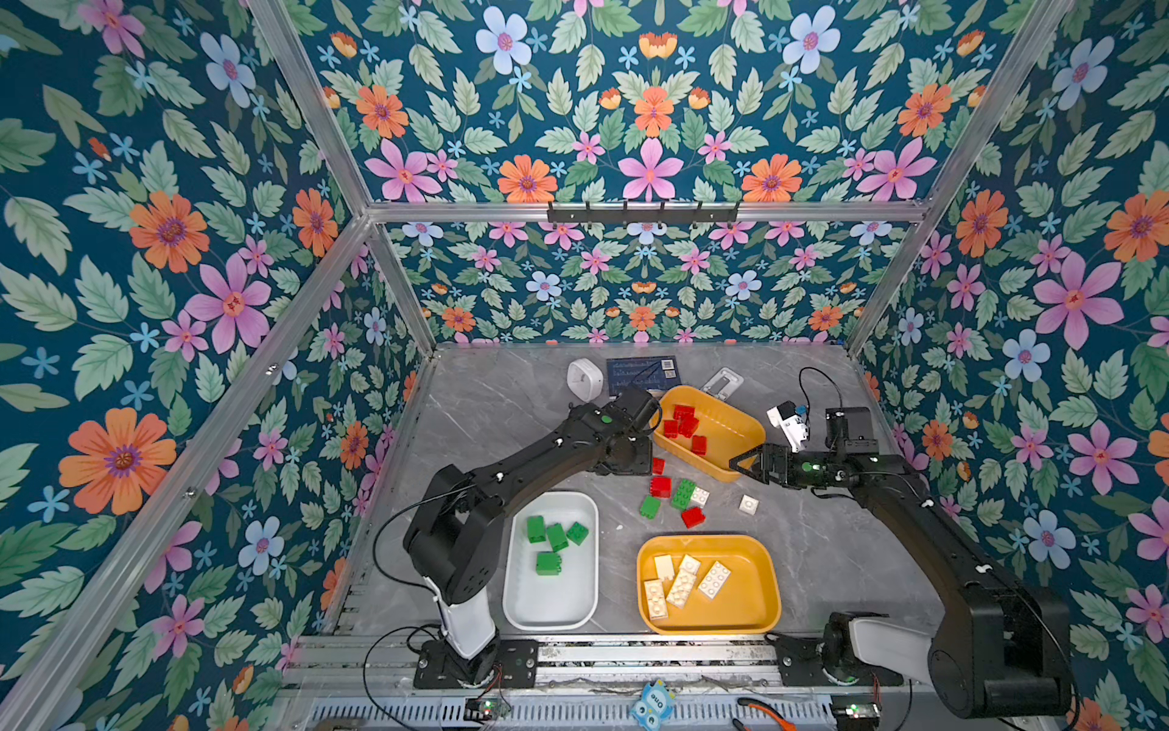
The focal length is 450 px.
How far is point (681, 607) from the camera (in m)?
0.79
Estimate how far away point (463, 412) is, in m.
1.09
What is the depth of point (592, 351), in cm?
121.3
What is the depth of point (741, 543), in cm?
82.5
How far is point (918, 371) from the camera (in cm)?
101.1
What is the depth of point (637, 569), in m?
0.79
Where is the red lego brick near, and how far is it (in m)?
(693, 517), 0.911 m
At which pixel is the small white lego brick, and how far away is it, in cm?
(665, 568), 84.0 cm
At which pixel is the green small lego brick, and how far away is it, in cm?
(649, 507), 92.8 cm
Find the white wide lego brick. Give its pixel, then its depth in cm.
(716, 577), 82.2 cm
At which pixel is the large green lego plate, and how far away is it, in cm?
(687, 488), 94.2 cm
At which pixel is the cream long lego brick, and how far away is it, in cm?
(656, 595), 81.3 cm
